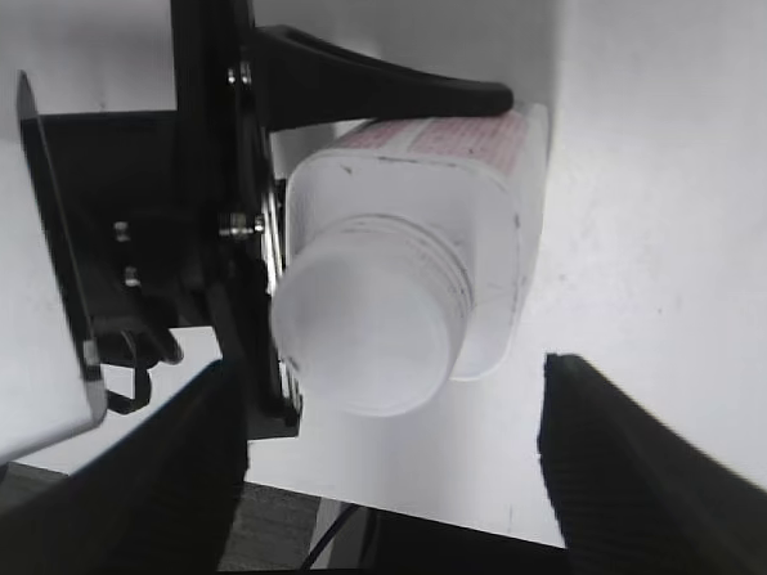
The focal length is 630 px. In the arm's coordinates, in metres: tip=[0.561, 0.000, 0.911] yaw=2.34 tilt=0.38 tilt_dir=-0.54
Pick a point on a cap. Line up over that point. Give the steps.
Cap: at (366, 327)
Going straight down, the gripper lands at: (399, 395)
Offset right in the image ~ -0.007 m
Offset up in the image ~ 0.014 m
Image right, in the arm's axes = (cos(yaw), sin(yaw)) = (cos(2.34), sin(2.34)) = (-0.696, 0.718)
Image up, in the arm's axes = (-sin(yaw), cos(yaw)) = (-0.718, -0.696)
Move = offset right * image right + offset up * image up = -0.007 * (-0.696, 0.718) + 0.014 * (-0.718, -0.696) = (-0.005, -0.015) m
New position = tip + move = (0.561, 0.000) + (-0.005, -0.015) = (0.556, -0.015) m
Distance to move = sqrt((-0.005)**2 + (-0.015)**2) = 0.016 m
Lined up to begin with (within 0.02 m)? 0.016 < 0.02, so yes
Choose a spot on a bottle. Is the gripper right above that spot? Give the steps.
Bottle: at (481, 206)
Going straight down, the gripper lands at: (399, 395)
Offset right in the image ~ 0.007 m
Offset up in the image ~ 0.028 m
Image right, in the arm's axes = (cos(yaw), sin(yaw)) = (cos(2.34), sin(2.34)) = (-0.696, 0.718)
Image up, in the arm's axes = (-sin(yaw), cos(yaw)) = (-0.718, -0.696)
Move = offset right * image right + offset up * image up = 0.007 * (-0.696, 0.718) + 0.028 * (-0.718, -0.696) = (-0.025, -0.014) m
New position = tip + move = (0.561, 0.000) + (-0.025, -0.014) = (0.536, -0.014) m
Distance to move = sqrt((-0.025)**2 + (-0.014)**2) = 0.029 m
Lined up (within 0.02 m)? 0.029 >= 0.02, so no
